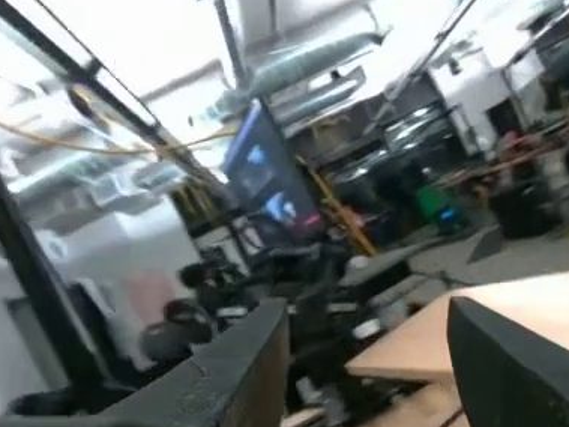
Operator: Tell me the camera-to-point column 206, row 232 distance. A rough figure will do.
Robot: roughly 4.7 m
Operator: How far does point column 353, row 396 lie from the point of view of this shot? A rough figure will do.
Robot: roughly 0.8 m
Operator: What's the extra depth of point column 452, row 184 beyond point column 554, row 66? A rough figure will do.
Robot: roughly 1.0 m
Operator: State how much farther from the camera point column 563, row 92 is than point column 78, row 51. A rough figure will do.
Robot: roughly 1.1 m
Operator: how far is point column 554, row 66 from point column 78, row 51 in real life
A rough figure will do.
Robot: roughly 3.8 m
